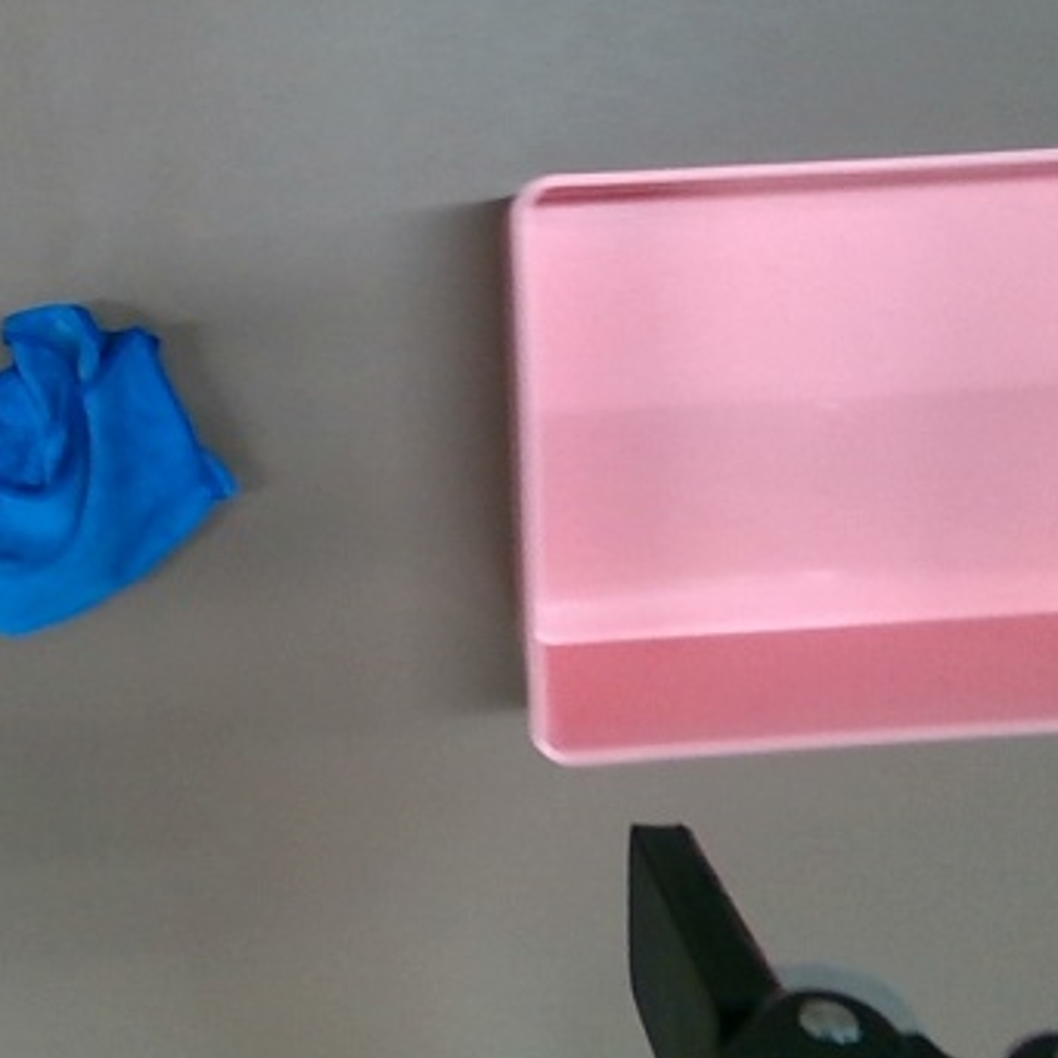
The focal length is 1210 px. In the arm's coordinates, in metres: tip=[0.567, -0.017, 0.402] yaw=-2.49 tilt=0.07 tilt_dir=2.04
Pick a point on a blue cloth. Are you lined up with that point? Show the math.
Blue cloth: at (60, 473)
Spot straight below the gripper: (334, 379)
Gap right in the image ≈ -0.126 m
Gap up in the image ≈ -0.038 m
Image right, in the arm's axes = (cos(yaw), sin(yaw)) = (cos(-2.49), sin(-2.49)) = (-0.795, -0.606)
Image up, in the arm's axes = (-sin(yaw), cos(yaw)) = (0.606, -0.795)
Move = gap right × image right + gap up × image up = -0.126 × (-0.795, -0.606) + (-0.038) × (0.606, -0.795) = (0.077, 0.107) m
Target = tip + move = (0.567, -0.017) + (0.077, 0.107) = (0.644, 0.090) m
Length of the move = √(0.077² + 0.107²) = 0.132 m
Lined up (within 0.02 m)? 0.132 ≥ 0.02, so no
